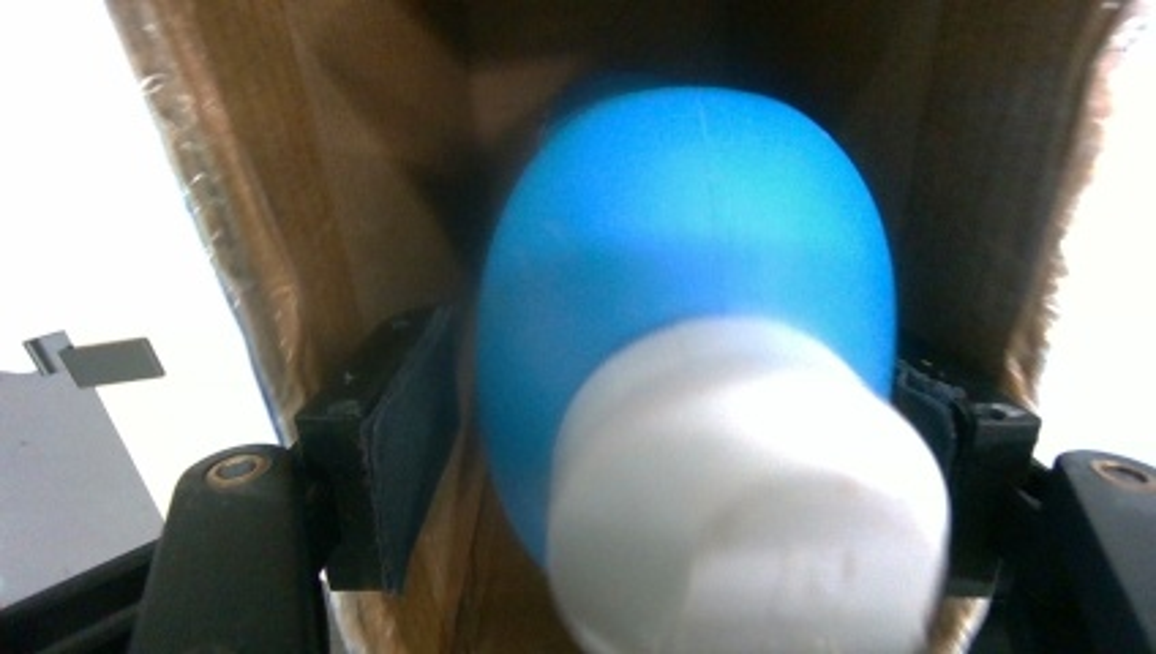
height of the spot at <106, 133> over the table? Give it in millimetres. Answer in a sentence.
It's 0 mm up.

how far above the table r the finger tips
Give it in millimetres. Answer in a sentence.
The drop is 135 mm.

